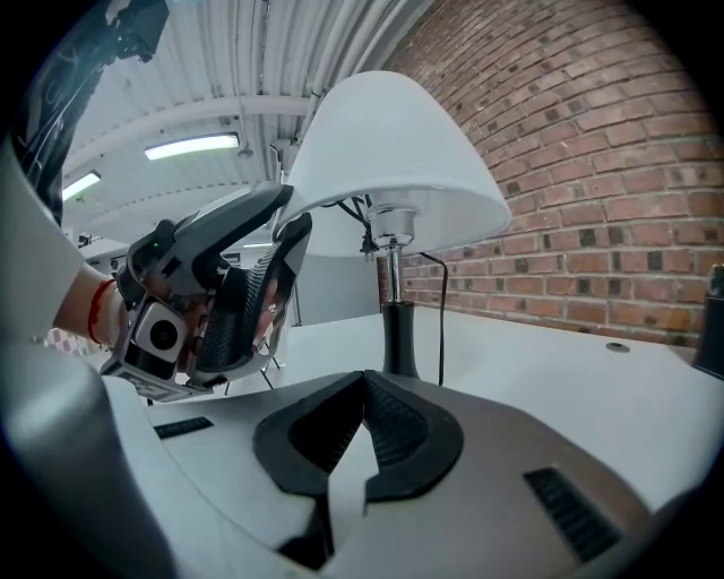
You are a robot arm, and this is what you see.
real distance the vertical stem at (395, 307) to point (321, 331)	0.422 metres
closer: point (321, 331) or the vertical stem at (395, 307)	The vertical stem at (395, 307)
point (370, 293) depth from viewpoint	1.034 metres
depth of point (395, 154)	0.070 metres
